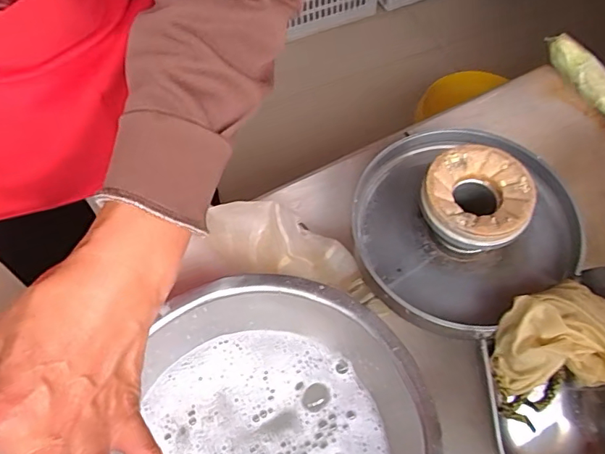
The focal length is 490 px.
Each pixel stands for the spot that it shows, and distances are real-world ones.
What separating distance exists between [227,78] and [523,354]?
1.130 feet

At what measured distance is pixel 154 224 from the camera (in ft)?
0.910

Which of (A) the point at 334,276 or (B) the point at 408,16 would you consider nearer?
(A) the point at 334,276

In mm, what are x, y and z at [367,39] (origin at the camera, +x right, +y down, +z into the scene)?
(261, -745, 1943)

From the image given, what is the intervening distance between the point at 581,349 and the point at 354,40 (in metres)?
1.771

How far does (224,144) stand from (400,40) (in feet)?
5.799

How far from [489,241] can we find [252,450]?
0.297 m

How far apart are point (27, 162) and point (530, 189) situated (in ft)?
1.661

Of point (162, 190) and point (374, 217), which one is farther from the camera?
point (374, 217)

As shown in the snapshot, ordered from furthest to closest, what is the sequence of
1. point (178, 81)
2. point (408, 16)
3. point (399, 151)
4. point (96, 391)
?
point (408, 16) > point (399, 151) > point (178, 81) > point (96, 391)

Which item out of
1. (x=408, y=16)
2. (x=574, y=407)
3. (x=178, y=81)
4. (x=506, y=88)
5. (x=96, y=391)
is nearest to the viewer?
(x=96, y=391)

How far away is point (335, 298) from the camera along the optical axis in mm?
482

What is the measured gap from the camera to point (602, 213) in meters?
0.597

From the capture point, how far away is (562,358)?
1.367 ft

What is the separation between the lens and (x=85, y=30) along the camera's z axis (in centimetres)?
47.4

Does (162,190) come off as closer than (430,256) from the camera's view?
Yes

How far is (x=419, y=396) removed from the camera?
1.424ft

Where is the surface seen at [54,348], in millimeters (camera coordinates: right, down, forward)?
(-120, 59, 247)

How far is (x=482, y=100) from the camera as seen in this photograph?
2.600 ft

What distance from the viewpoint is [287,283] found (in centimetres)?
49.1

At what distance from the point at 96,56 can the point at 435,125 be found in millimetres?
543

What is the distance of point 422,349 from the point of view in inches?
21.08

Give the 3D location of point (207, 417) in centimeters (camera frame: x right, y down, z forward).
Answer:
(-9.2, 18.6, 48.7)
